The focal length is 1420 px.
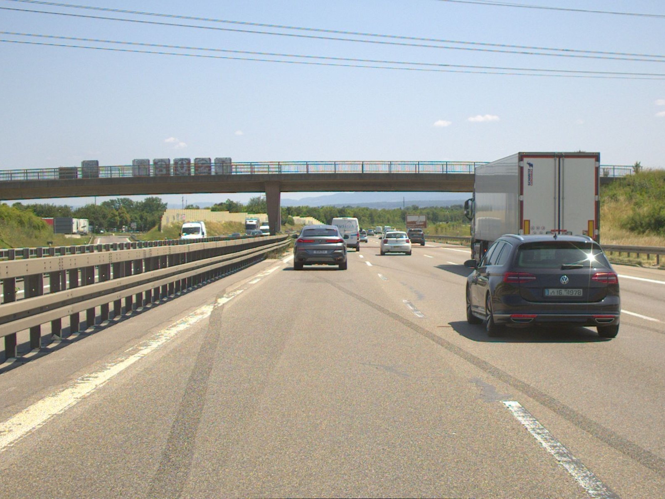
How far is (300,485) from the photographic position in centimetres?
834

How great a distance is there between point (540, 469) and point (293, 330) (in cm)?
1179

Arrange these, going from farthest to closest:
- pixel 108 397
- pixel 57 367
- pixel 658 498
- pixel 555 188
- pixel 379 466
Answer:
pixel 555 188
pixel 57 367
pixel 108 397
pixel 379 466
pixel 658 498

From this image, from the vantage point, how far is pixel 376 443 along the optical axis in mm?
10024

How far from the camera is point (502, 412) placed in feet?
38.2

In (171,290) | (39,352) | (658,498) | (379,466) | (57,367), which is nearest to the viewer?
(658,498)

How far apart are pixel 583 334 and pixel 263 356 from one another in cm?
399

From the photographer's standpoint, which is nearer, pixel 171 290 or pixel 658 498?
pixel 658 498

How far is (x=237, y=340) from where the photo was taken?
61.5 ft

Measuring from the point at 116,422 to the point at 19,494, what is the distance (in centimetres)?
298

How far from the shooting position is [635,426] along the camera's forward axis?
10.8 metres

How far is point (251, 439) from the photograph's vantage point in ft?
33.4

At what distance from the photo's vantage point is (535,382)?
13894 mm

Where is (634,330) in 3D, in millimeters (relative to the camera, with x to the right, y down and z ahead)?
(3715, 986, 17456)

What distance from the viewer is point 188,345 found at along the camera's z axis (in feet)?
58.6

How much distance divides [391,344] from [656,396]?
5.87 metres

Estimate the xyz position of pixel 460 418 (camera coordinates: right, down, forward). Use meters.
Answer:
(1.01, 1.33, 11.28)

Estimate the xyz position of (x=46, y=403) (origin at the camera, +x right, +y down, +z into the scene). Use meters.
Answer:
(-2.42, 1.29, 12.11)

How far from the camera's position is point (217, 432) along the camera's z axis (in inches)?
412

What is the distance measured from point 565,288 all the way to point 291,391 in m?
5.41

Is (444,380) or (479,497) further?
(444,380)

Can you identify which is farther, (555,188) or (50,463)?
(555,188)

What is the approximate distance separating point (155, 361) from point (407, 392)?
3780mm
